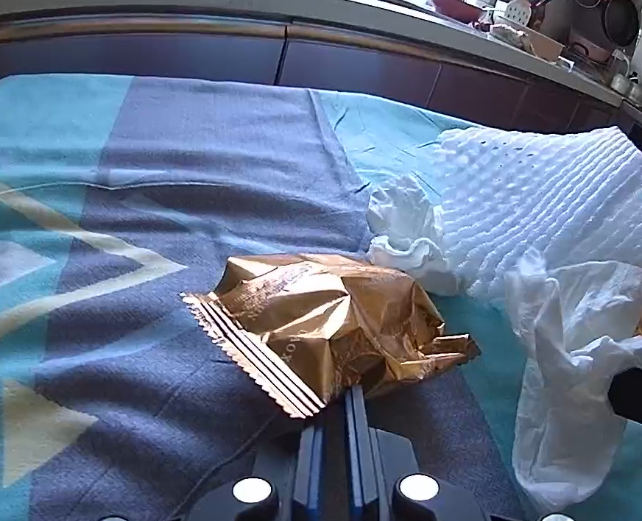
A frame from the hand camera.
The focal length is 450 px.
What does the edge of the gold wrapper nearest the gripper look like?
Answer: It has a zigzag, serrated edge with ridged lines running along it.
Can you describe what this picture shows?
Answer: A gripper reaches toward a crumpled gold wrapper on a patterned cloth, with white tissues and white foam netting to the right and a kitchen counter behind.
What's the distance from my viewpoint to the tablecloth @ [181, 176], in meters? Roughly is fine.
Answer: Maybe 0.24 m.
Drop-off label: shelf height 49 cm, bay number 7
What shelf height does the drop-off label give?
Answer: The label gives a shelf height of 49 cm.
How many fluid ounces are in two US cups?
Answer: There are 16 US fluid ounces in two US cups.
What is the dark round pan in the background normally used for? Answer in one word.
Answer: Cooking
